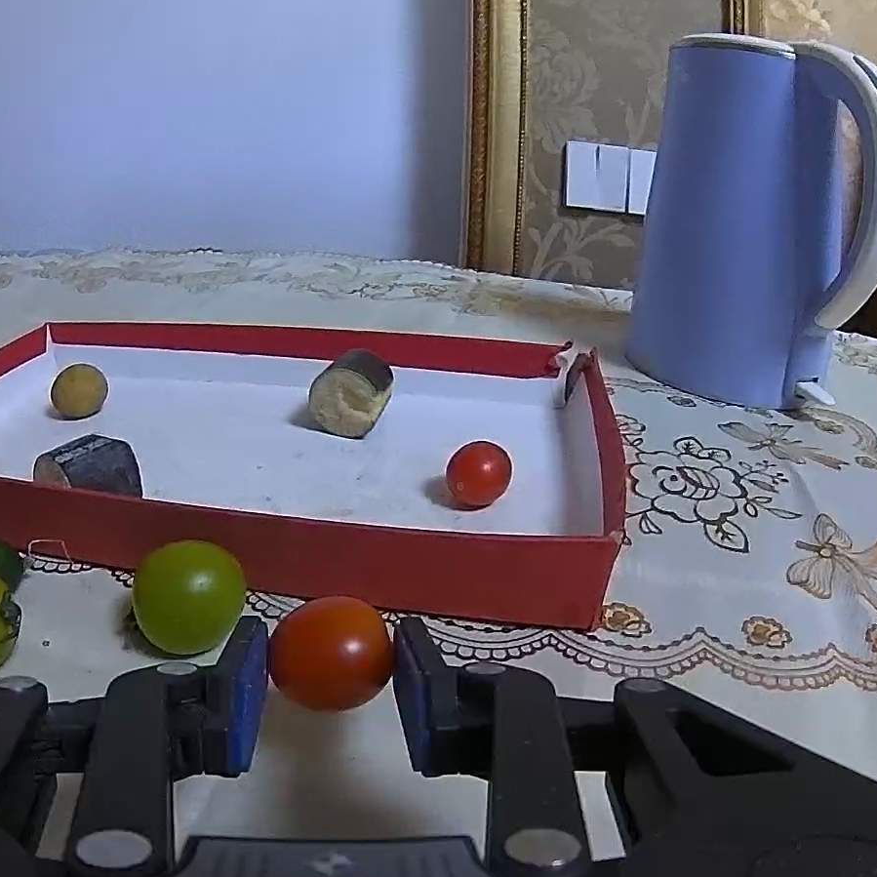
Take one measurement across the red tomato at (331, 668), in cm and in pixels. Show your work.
Real span ≈ 2.3 cm
Opposite edges: (331, 596), (331, 713)
Span in the image = 713 - 596 = 117 px
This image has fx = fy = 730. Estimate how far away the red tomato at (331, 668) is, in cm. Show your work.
Depth = focal length · real span / span in the image = 730 · 2.3 / 117 = 14.4 cm
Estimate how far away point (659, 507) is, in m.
0.30
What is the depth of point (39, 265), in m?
0.79
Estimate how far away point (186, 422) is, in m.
0.37
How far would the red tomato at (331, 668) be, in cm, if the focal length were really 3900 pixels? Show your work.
Depth = focal length · real span / span in the image = 3900 · 2.3 / 117 = 76.7 cm
